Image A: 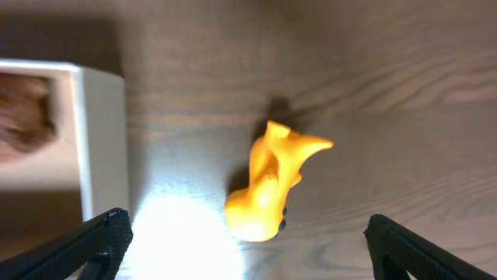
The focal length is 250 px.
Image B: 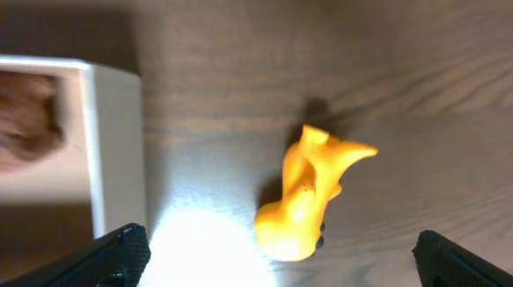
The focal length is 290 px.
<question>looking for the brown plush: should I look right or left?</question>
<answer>left</answer>
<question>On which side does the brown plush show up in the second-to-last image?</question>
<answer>left</answer>
